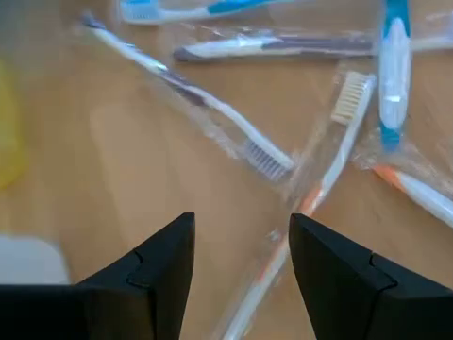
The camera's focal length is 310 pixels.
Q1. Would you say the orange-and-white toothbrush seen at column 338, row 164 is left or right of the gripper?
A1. right

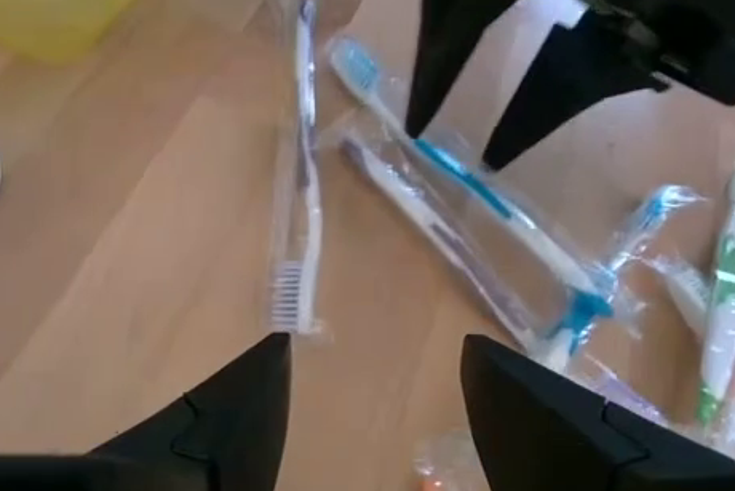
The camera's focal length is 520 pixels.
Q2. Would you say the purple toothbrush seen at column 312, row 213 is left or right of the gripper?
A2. left

